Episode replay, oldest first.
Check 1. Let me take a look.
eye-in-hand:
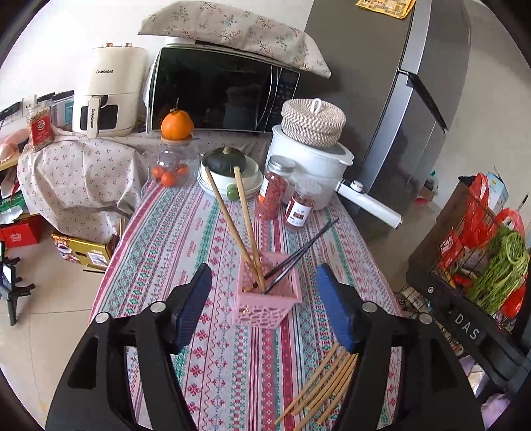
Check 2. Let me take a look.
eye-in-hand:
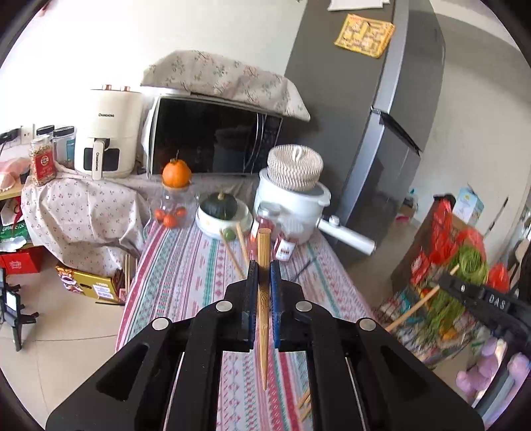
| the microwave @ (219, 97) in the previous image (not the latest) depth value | 51.2 cm |
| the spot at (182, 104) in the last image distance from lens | 49.1 cm |
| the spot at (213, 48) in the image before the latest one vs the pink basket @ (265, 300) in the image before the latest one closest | The pink basket @ (265, 300) in the image before the latest one |
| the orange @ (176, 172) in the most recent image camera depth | 49.8 cm |
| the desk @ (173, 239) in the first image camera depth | 37.3 cm |
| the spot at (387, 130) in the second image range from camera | 59.3 cm |
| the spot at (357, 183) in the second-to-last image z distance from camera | 51.6 cm |
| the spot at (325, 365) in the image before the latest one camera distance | 24.3 cm |
